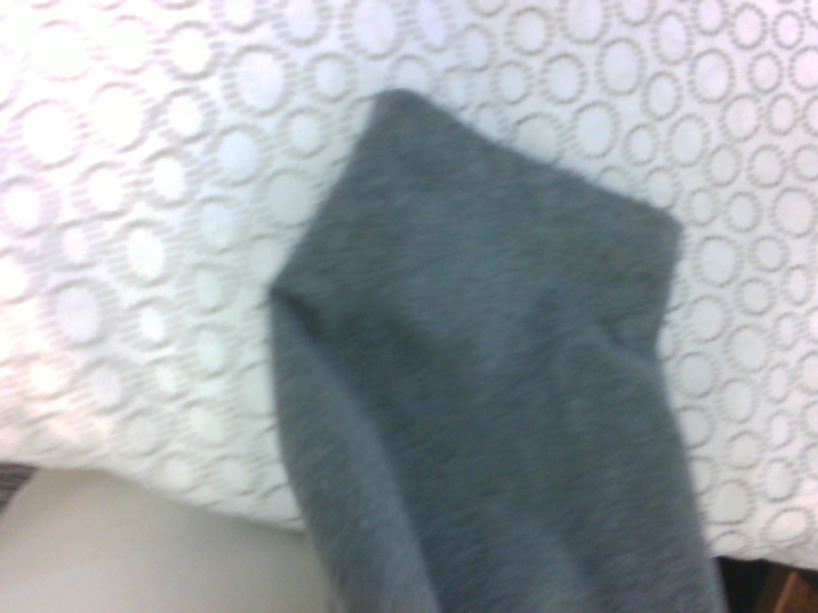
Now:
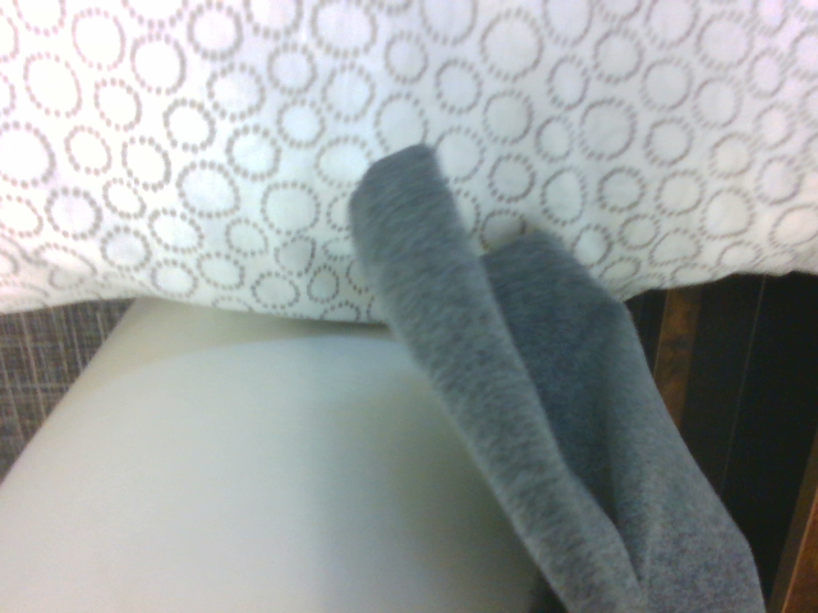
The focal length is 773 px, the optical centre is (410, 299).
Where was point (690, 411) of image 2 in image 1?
out of view
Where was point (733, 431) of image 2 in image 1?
out of view
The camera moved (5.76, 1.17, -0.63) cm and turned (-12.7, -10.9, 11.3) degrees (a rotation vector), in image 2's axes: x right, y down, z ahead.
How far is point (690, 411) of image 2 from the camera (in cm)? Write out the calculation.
Match in image 1: out of view, so can't triangulate
Depth by eye: about 63.2 cm
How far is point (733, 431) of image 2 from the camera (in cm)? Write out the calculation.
Match in image 1: out of view, so can't triangulate
Depth by eye: about 57.1 cm
